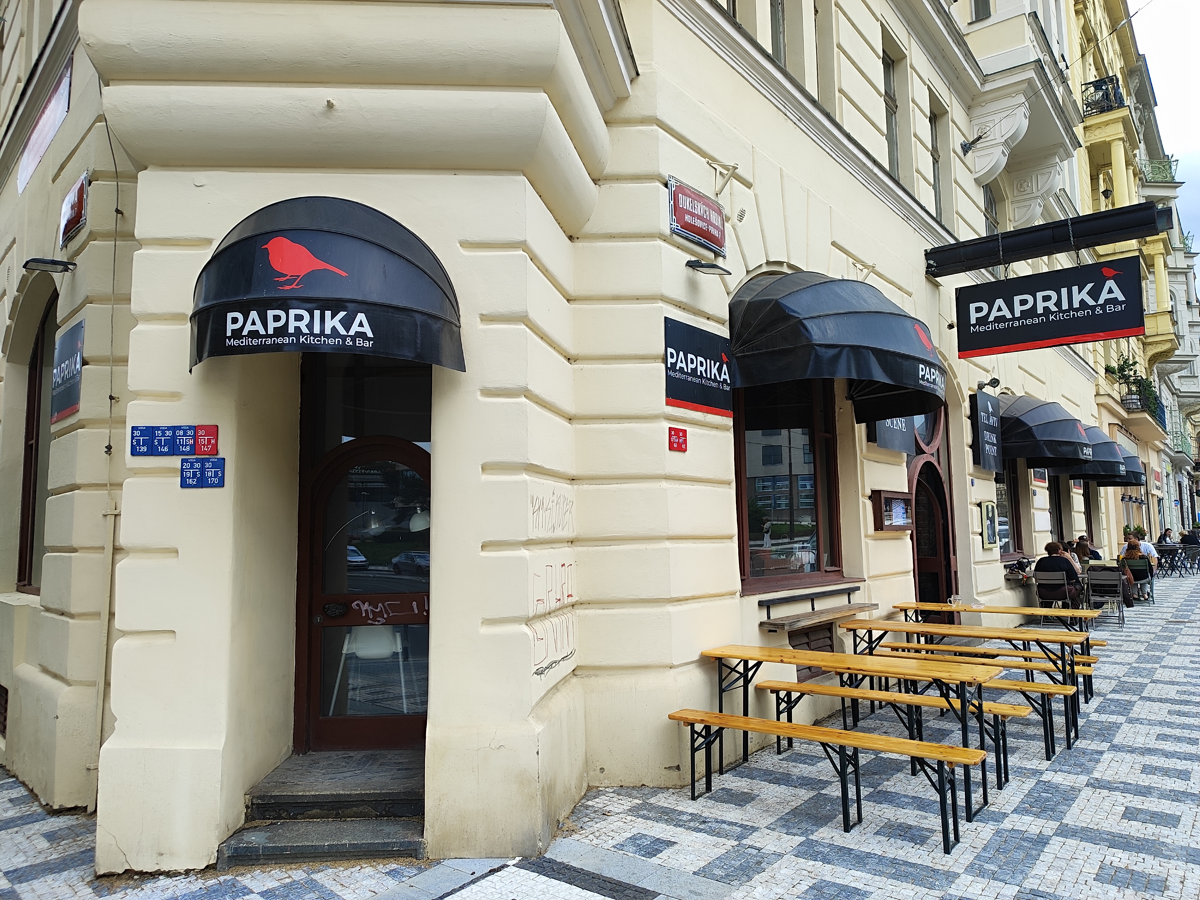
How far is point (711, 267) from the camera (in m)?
5.724
